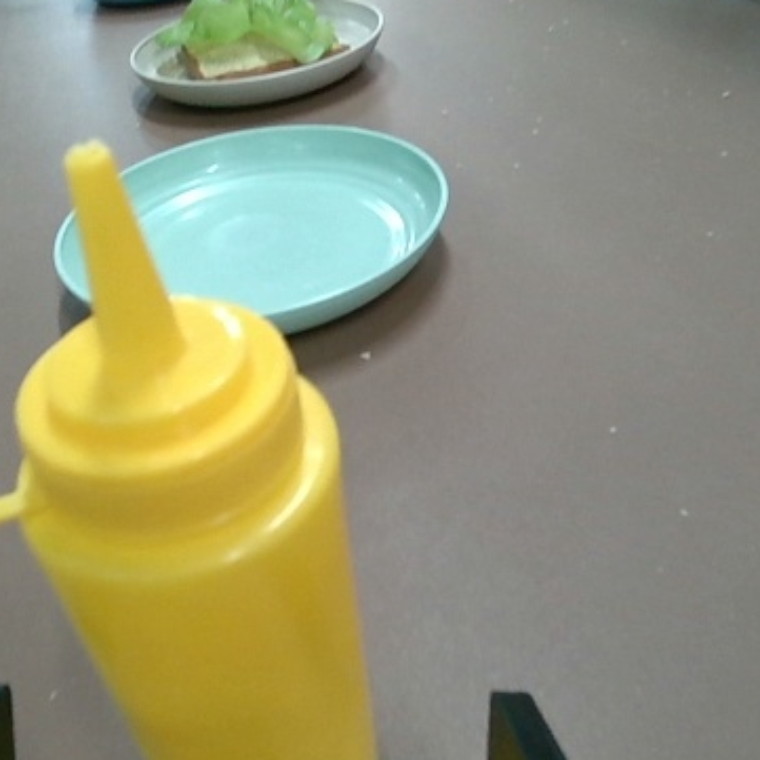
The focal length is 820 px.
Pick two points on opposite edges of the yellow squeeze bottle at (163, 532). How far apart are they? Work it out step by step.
True size: about 4.2 cm
Edge pixels: (33, 549), (342, 511)
Apparent size = sqrt((342 - 33)^2 + (549 - 511)^2) = 311 px
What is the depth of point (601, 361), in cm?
32.7
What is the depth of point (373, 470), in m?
0.298
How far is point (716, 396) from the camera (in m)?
0.303
